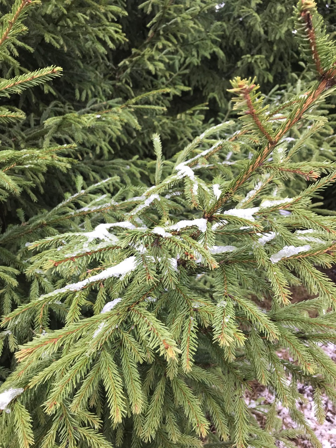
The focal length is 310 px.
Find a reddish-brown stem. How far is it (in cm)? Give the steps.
Pixel: (255, 114)
Edges: (243, 90), (271, 143)
Size in the image = sqrt((271 - 243)^2 + (143 - 90)^2) = 60 px
Physical size ≈ 7.6 cm
Distance from the camera = focal length * physical size / size in the image = 310 * 7.6 / 60 = 39.3 cm
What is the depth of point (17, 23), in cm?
56.9
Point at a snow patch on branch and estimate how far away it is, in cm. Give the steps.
Pixel: (98, 277)
Edges: (39, 299), (134, 263)
Size in the image = sqrt((134 - 39)^2 + (299 - 263)^2) = 102 px
Physical size ≈ 17.7 cm
Distance from the camera = focal length * physical size / size in the image = 310 * 17.7 / 102 = 53.8 cm
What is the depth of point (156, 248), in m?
0.524
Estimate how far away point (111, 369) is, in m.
0.482
